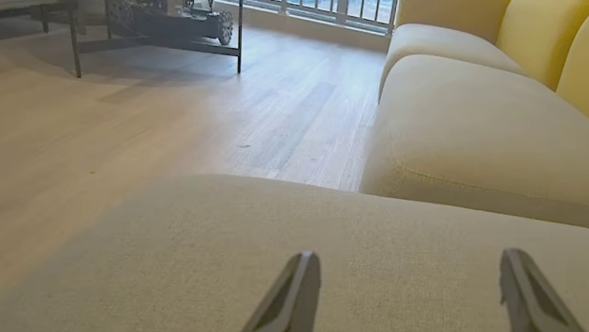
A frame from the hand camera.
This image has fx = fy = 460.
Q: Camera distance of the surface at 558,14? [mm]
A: The surface at 558,14 is at a depth of 1431 millimeters.
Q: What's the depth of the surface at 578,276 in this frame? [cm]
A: In camera coordinates, the surface at 578,276 has a depth of 35.4 centimeters.
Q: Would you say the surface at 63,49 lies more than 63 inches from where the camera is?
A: Yes
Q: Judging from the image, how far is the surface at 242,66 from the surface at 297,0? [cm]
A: The actual distance between the surface at 242,66 and the surface at 297,0 is close to 126.9 centimeters.
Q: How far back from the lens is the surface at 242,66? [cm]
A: The surface at 242,66 lies at roughly 229.1 centimeters from the camera.
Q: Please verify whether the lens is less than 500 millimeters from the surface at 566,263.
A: Yes
